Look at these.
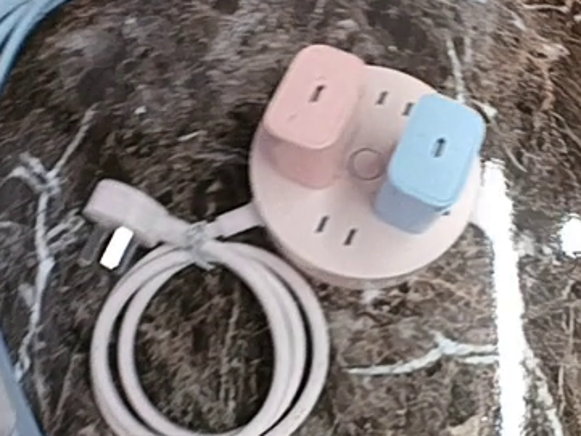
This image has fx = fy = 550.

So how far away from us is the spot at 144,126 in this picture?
Approx. 275 mm.
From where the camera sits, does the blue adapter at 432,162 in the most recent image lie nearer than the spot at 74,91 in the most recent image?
Yes.
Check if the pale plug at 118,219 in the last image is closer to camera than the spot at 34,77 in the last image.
Yes.
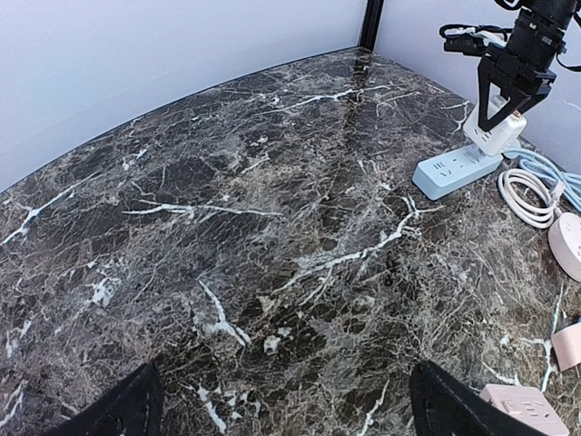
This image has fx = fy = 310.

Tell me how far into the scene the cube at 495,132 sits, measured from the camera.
Approx. 302 mm.
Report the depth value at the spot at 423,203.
Approx. 340 mm.
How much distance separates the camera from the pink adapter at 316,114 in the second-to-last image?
Approx. 197 mm.
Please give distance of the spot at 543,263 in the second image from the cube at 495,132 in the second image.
Approx. 177 mm.
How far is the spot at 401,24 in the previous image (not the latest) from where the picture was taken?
Approx. 290 mm.
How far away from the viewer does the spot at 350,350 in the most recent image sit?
Approx. 232 mm.
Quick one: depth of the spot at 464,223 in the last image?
Approx. 325 mm.
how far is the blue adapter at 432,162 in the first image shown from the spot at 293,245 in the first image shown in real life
Approx. 68 mm.
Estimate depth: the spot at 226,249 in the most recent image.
Approx. 285 mm.
